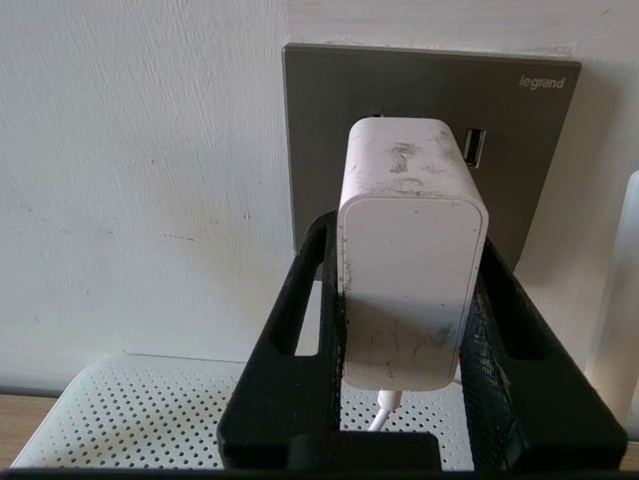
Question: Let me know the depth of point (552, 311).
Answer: I'd estimate 19.8 centimetres.

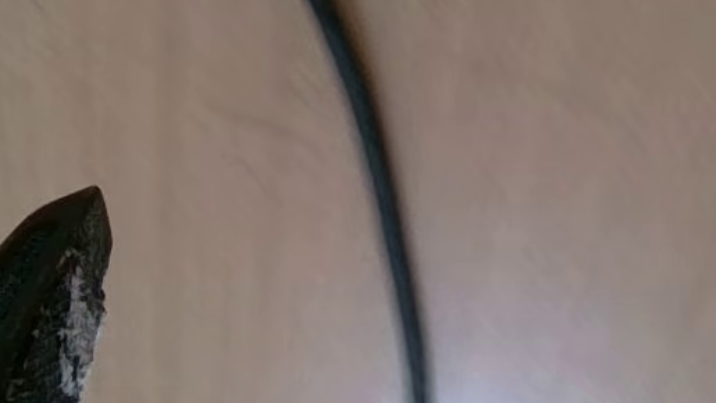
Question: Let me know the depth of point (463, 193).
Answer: I'd estimate 20.3 centimetres.

